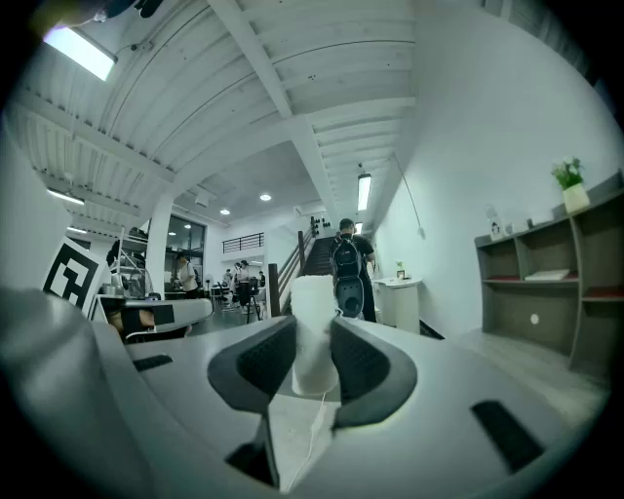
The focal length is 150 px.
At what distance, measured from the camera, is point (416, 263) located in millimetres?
1756

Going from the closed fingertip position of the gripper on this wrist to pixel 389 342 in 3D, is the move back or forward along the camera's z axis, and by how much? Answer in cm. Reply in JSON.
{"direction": "back", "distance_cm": 4.4}

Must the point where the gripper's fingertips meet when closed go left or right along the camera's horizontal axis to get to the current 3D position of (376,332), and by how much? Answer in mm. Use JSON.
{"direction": "right", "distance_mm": 44}

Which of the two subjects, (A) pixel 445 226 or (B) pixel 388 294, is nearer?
(A) pixel 445 226

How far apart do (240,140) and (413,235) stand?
2.419 meters

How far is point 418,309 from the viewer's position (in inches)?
55.16

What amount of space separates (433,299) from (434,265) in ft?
1.330

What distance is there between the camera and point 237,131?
3.990 ft

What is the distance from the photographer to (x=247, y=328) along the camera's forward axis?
0.260 feet

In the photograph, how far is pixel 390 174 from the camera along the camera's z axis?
2.184m

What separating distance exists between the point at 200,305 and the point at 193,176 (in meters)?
2.469

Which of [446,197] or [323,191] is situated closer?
[446,197]

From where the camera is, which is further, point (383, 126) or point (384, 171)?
point (384, 171)

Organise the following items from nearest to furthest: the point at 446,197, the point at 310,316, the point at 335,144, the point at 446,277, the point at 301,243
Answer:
the point at 310,316 → the point at 446,197 → the point at 446,277 → the point at 335,144 → the point at 301,243

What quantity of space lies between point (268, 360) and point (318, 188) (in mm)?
2416

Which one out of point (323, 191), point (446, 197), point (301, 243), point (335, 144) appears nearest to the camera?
point (446, 197)

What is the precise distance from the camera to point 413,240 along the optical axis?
1774 millimetres

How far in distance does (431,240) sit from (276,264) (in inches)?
101.62

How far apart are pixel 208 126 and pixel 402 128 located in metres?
2.228

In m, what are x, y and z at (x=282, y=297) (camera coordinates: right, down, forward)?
(-0.690, 1.130, 3.132)

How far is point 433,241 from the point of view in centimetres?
129.8

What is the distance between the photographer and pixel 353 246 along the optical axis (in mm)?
1549

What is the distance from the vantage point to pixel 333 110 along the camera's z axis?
1.100m

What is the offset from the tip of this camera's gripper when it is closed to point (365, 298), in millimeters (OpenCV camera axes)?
(568, 508, 1388)

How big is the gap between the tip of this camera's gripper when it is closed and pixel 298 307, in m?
0.008

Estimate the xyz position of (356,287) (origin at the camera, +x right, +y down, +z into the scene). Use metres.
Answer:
(0.455, 0.424, 1.491)

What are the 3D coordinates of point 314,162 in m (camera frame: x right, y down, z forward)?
(0.015, -1.079, 1.716)
